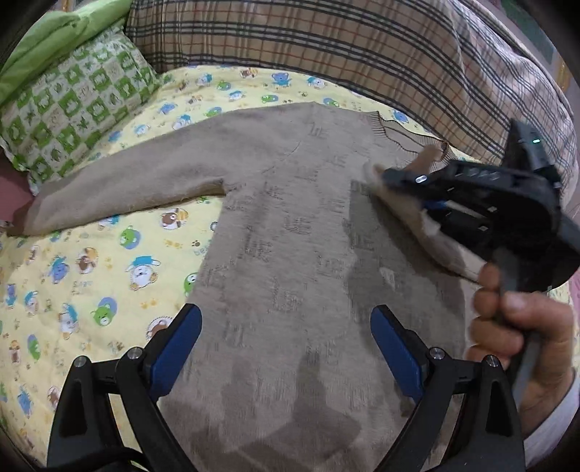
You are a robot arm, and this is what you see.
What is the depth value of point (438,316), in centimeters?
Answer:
17.8 centimeters
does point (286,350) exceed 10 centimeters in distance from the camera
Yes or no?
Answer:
Yes
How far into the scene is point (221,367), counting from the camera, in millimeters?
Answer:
143 millimeters
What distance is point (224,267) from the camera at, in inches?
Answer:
7.1 inches
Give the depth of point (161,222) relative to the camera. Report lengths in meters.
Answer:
0.204 meters
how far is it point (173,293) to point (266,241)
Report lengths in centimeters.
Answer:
9.4 centimeters
